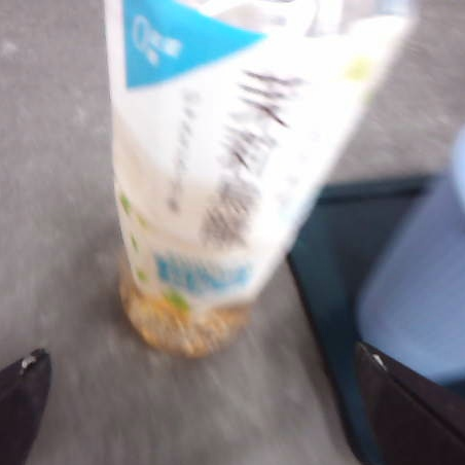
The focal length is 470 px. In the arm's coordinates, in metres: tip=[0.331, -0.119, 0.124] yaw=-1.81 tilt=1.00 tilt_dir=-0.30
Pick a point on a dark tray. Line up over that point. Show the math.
Dark tray: at (348, 228)
Going straight down, the gripper lands at: (184, 452)
Error right in the picture ≈ 0.091 m
Error up in the picture ≈ 0.120 m
Picture right, in the arm's axes = (cos(yaw), sin(yaw)) = (cos(-1.81), sin(-1.81)) = (-0.237, -0.972)
Picture up, in the arm's axes = (-sin(yaw), cos(yaw)) = (0.972, -0.237)
Move = error right × picture right + error up × picture up = 0.091 × (-0.237, -0.972) + 0.120 × (0.972, -0.237) = (0.095, -0.117) m
New position = tip + move = (0.331, -0.119) + (0.095, -0.117) = (0.426, -0.236) m
Distance to move = √(0.095² + (-0.117)²) = 0.151 m
Lined up already (within 0.02 m)? 0.151 ≥ 0.02, so no
